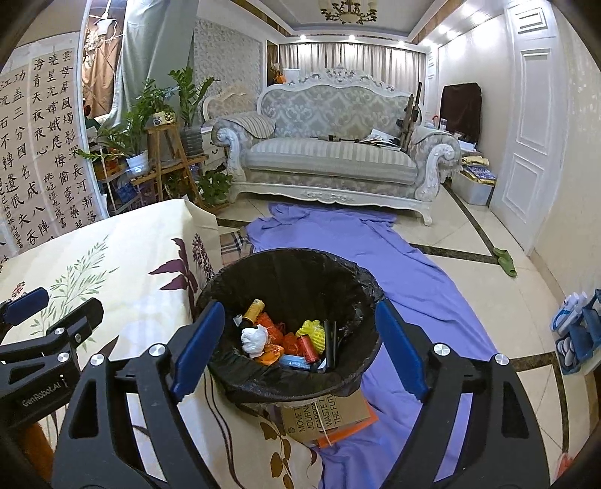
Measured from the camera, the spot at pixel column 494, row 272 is 3.7 feet away.
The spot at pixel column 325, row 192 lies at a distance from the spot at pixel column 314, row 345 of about 4.6 feet.
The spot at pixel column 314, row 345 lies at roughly 1.3 feet from the camera.
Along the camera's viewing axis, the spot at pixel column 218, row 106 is 9.1 feet out.
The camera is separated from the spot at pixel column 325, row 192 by 5.4 feet.
